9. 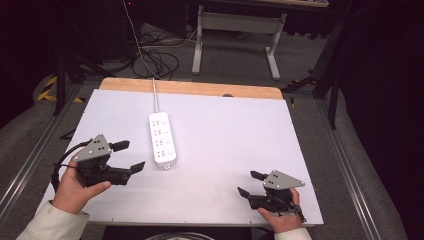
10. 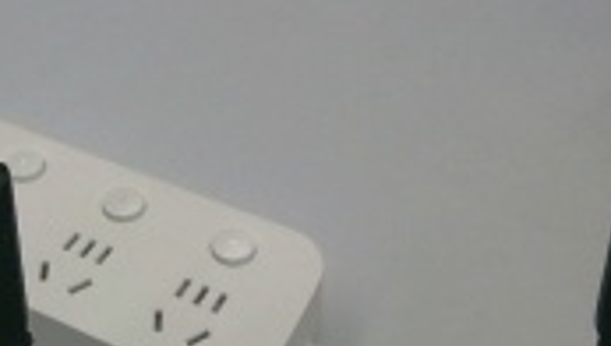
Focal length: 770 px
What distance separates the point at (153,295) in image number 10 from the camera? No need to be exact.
~0.23 metres
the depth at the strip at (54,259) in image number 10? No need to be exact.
~0.24 metres
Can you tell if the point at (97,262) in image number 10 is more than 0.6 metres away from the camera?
no
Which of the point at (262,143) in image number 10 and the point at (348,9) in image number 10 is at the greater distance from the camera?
the point at (348,9) in image number 10
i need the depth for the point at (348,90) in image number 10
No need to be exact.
~0.37 metres
